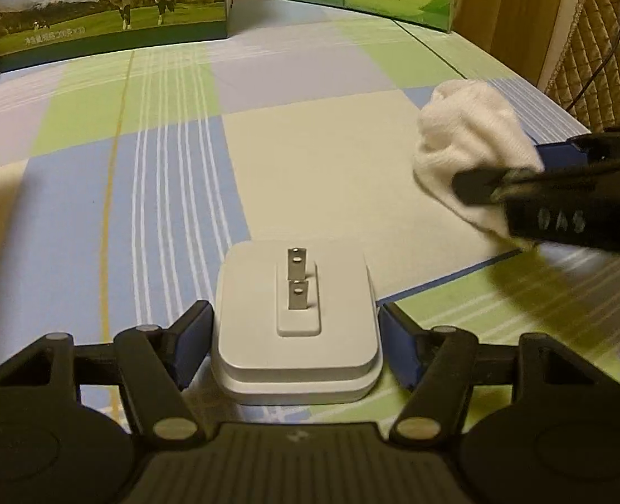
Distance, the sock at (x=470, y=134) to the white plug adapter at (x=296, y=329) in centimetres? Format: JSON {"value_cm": 13.4}
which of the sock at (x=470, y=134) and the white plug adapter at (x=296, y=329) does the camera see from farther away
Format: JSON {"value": "sock"}
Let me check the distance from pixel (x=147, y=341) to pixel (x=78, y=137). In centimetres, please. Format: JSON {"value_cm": 23.2}
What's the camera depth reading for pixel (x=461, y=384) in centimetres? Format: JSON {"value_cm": 7.7}
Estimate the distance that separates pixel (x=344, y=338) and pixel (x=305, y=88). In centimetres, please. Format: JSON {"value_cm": 23.2}
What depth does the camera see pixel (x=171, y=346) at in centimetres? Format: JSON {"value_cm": 10.5}
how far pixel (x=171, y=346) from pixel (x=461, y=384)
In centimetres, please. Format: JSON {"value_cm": 7.3}
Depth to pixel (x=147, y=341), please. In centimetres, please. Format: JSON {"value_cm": 9.5}
